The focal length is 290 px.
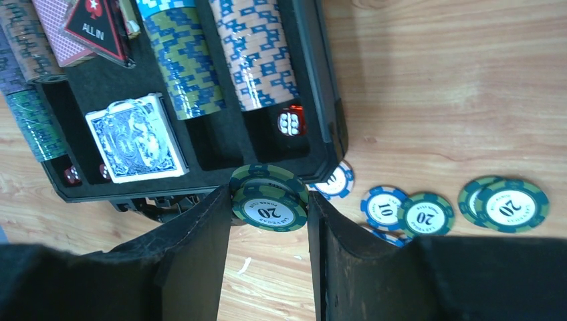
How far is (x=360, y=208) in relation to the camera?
0.784ft

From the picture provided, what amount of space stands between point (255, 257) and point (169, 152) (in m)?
0.15

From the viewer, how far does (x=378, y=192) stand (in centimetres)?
22.8

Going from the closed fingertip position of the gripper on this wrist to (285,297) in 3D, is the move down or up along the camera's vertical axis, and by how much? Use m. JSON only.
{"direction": "down", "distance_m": 0.134}

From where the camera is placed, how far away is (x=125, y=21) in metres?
0.19

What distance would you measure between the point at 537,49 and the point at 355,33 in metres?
0.10

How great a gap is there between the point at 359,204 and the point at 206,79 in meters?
0.15

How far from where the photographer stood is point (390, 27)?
7.41 inches

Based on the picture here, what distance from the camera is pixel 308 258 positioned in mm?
282

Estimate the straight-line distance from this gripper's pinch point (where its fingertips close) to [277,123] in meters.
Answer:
0.07

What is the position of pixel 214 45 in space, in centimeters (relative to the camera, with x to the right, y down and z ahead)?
(-4.2, -7.3, 18.3)

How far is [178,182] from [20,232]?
0.51m

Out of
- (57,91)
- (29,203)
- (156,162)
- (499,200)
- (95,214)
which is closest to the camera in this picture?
(499,200)

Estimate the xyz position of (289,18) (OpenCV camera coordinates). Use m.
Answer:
(0.005, -0.079, 0.161)

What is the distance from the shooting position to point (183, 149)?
0.734ft

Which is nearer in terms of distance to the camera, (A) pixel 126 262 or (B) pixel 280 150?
(A) pixel 126 262

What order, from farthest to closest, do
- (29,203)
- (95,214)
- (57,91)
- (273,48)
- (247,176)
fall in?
(29,203), (95,214), (57,91), (273,48), (247,176)

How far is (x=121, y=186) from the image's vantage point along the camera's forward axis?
0.27m

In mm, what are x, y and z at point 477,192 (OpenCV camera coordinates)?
(138, 23, 199)

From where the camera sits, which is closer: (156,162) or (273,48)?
(273,48)

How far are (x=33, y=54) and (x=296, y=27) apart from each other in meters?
0.23

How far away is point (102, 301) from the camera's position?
1.96 inches

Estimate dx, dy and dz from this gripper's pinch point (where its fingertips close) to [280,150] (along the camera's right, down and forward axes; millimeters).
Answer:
(6, -24, 55)

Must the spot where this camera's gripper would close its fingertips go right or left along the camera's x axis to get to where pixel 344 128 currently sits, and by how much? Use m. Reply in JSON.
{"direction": "right", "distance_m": 0.052}

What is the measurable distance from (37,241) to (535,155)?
0.71 metres

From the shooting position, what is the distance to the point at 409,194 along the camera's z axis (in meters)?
0.22

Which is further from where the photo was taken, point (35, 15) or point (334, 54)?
point (35, 15)
